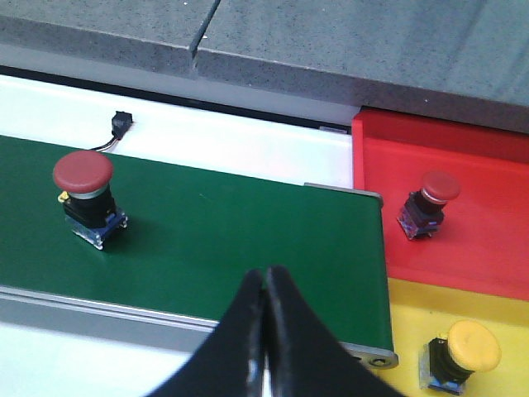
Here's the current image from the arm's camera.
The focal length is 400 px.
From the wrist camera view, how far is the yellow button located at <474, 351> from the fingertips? 24.0 cm
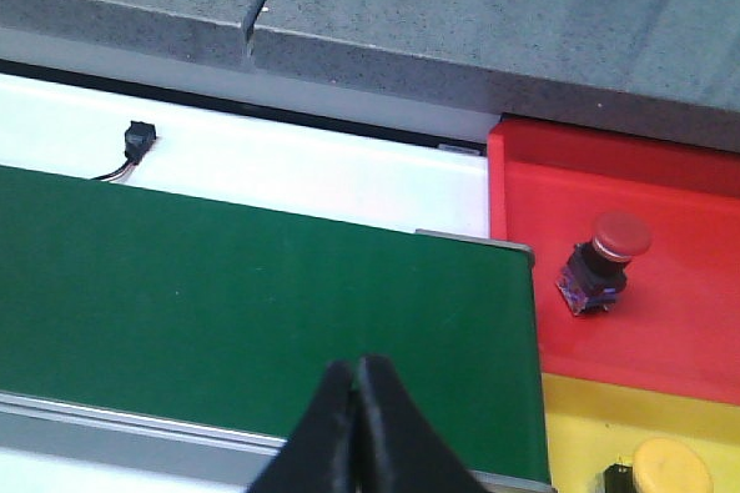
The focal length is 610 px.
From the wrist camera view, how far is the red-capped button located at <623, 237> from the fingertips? 32.0 cm
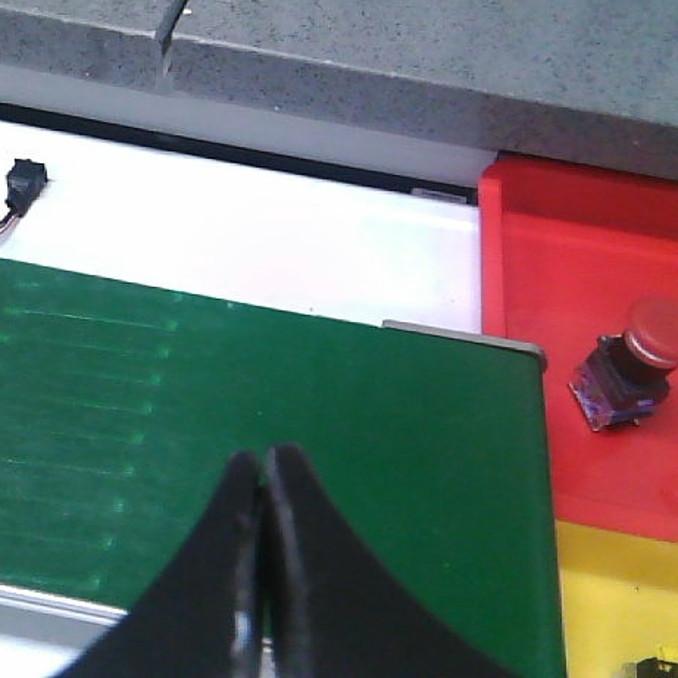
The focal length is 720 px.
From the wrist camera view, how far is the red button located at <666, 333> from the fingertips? 29.7 cm
